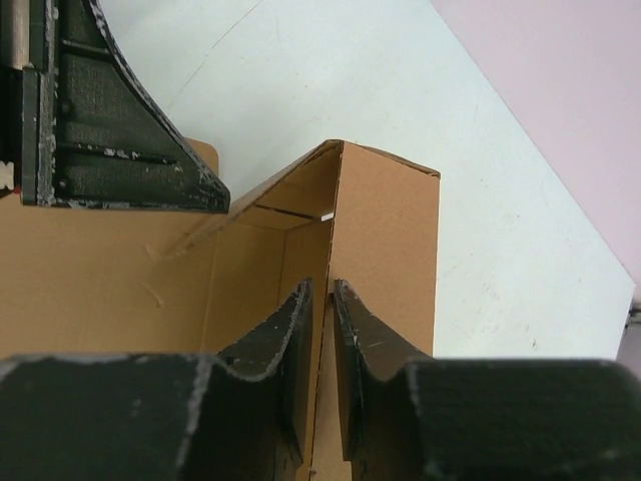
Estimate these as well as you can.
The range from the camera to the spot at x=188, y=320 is thirty centimetres.
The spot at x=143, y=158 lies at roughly eighteen centimetres from the camera.
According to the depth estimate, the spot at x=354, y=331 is nine centimetres from the camera.
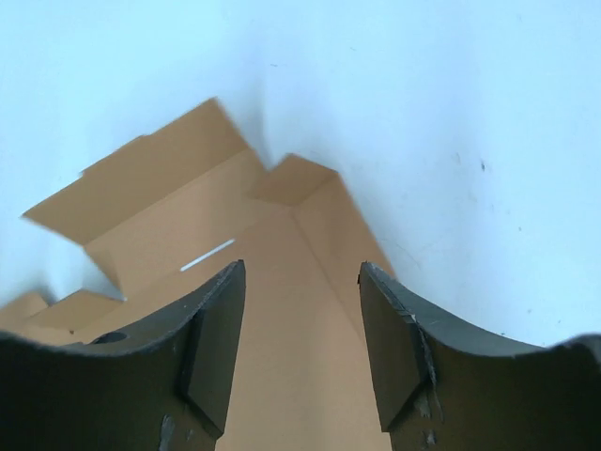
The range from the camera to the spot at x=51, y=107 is thirty-nine centimetres.
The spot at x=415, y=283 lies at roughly thirty-two centimetres from the camera.
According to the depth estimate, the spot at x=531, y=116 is thirty-two centimetres from the camera.
